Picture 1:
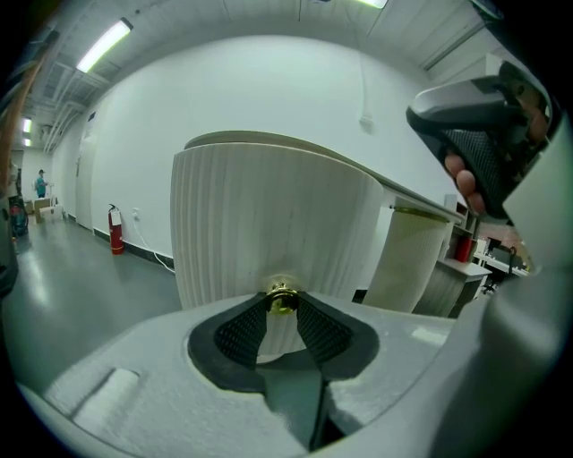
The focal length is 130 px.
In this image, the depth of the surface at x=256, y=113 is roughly 27.7 in.
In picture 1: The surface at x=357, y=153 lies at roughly 29.6 in from the camera.
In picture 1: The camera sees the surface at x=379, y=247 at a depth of 34.1 in.
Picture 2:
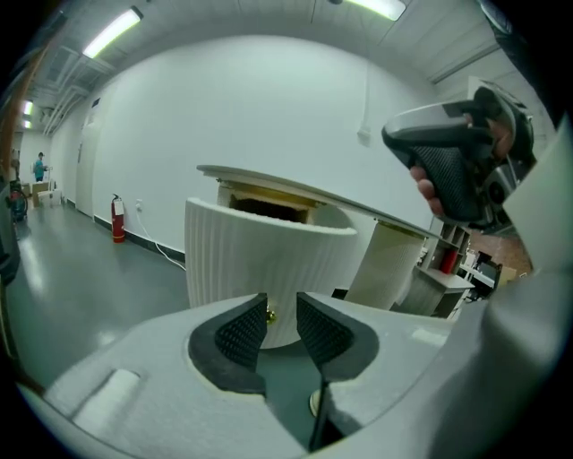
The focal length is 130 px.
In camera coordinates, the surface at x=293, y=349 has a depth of 22.7 in.
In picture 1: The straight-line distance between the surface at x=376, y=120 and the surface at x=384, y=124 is 2.5 in.
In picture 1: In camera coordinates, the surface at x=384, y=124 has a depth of 27.6 in.
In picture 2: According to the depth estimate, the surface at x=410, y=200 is 35.5 in from the camera.
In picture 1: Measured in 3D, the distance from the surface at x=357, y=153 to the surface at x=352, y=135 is 5.0 in.
